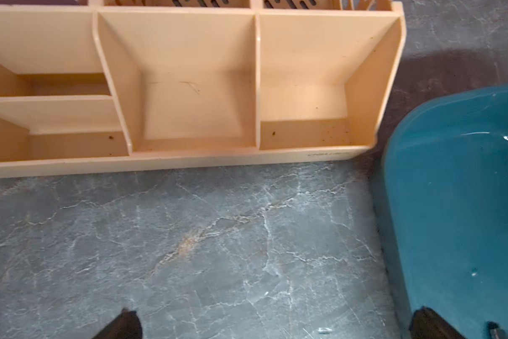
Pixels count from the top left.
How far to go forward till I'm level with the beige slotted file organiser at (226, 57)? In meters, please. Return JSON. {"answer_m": 0.132}
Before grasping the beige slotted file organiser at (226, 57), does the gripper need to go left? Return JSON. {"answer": true}
